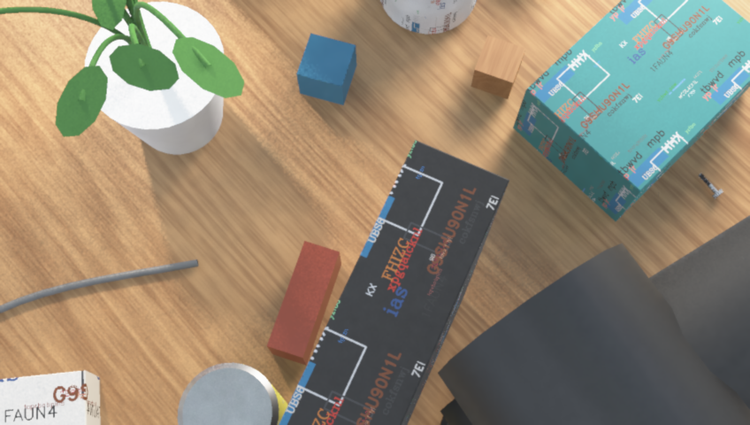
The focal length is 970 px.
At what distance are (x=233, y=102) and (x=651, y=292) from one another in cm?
54.2

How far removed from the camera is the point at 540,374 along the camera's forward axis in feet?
1.054

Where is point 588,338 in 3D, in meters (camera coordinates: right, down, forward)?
(0.071, 0.042, 0.320)

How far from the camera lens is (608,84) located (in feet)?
2.428

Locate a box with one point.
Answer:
(637, 95)

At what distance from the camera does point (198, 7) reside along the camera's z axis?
0.850 m

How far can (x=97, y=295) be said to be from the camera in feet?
2.540

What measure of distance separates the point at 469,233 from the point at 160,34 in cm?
35.4

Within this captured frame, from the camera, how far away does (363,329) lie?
18.83 inches

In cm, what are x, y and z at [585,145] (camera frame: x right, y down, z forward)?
(15.8, -5.0, 73.1)

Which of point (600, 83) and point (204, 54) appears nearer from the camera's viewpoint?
point (204, 54)

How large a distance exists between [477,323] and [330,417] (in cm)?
31.7

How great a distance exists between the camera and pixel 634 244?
0.785 metres

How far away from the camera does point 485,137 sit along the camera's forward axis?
812 mm

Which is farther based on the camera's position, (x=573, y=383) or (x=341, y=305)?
(x=341, y=305)

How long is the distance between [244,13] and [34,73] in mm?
187

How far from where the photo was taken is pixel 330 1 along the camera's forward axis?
33.50 inches
